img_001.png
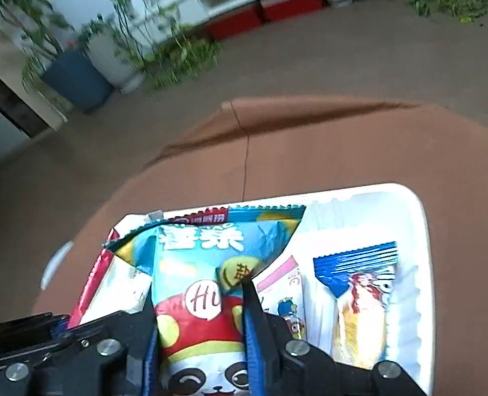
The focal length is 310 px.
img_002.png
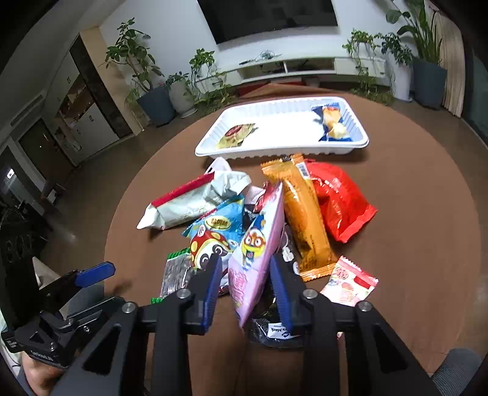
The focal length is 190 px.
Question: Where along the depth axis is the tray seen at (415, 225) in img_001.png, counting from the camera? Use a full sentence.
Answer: The distance from the camera to the tray seen at (415, 225) in img_001.png is 0.186 m.

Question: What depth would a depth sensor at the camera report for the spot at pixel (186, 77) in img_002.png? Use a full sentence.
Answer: Seen from the camera, the spot at pixel (186, 77) in img_002.png lies at a depth of 1.761 m.

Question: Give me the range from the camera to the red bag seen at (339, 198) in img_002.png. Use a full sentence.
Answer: The red bag seen at (339, 198) in img_002.png has a depth from the camera of 0.159 m.

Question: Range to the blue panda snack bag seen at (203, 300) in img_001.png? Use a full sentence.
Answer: In camera coordinates, the blue panda snack bag seen at (203, 300) in img_001.png has a depth of 0.093 m.

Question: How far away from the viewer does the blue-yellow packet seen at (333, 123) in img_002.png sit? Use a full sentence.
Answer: The blue-yellow packet seen at (333, 123) in img_002.png is at a depth of 0.250 m.

